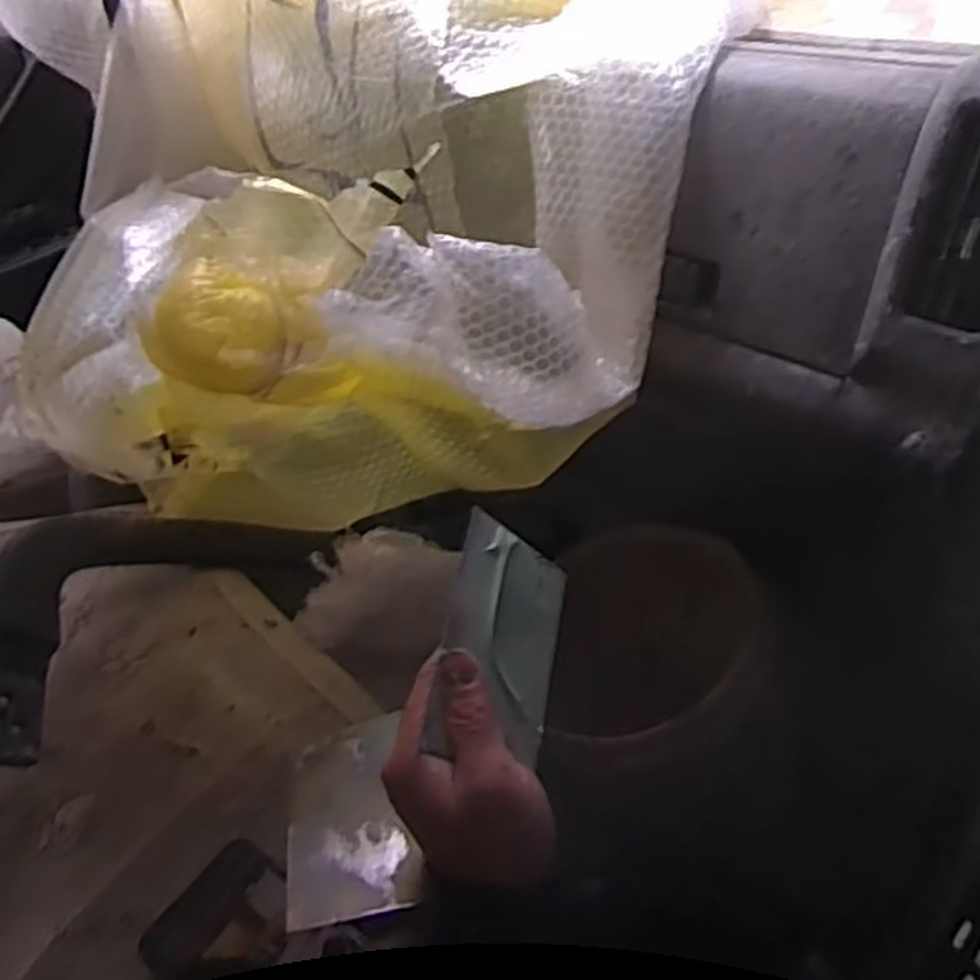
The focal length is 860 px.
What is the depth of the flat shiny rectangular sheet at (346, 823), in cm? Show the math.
Opposite edges: (355, 725), (355, 920)
Real size ≈ 11.9 cm
Size in the image = 920 - 725 = 195 px
Distance from the camera = focal length * real size / size in the image = 860 * 11.9 / 195 = 52.5 cm
